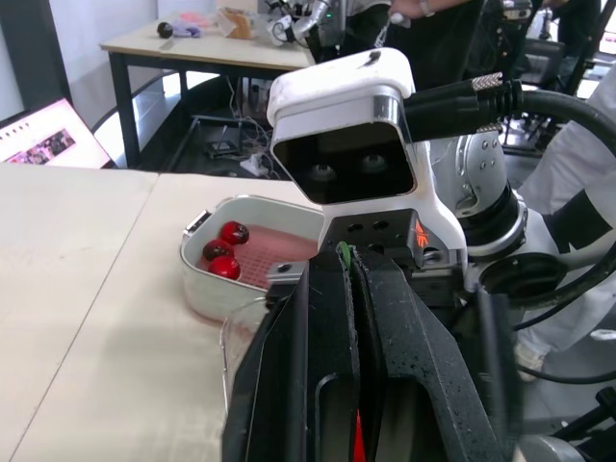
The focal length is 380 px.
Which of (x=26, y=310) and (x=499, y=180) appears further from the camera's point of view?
(x=26, y=310)

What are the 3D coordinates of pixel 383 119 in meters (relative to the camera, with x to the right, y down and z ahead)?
(0.019, -0.030, 0.102)

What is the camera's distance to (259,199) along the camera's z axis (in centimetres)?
45.0

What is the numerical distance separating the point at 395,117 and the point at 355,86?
15 mm

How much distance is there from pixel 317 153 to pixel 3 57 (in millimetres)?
1458

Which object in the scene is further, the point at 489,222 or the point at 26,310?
the point at 26,310

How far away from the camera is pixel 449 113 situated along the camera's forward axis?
0.355 ft

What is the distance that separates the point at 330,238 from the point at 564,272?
0.229 m

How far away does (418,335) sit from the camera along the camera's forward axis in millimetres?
63

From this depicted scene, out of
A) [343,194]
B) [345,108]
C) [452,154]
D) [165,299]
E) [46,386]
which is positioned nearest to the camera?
[345,108]

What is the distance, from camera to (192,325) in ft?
1.210

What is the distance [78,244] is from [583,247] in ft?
1.682

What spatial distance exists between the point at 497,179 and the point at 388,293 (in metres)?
0.203

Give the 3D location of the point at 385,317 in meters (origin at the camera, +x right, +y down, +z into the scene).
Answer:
(0.013, 0.015, 0.065)

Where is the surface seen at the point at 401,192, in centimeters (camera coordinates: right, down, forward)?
(3.3, -1.4, 13.7)

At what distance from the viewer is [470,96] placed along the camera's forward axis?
106 millimetres

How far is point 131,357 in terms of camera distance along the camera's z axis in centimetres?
33.5

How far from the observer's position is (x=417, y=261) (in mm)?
134

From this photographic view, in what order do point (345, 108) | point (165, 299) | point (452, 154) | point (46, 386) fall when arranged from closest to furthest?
1. point (345, 108)
2. point (452, 154)
3. point (46, 386)
4. point (165, 299)

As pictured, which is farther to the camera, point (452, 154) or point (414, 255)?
point (452, 154)

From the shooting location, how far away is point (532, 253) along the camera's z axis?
0.278 metres

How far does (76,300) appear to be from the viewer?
383 mm

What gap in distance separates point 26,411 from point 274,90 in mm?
324
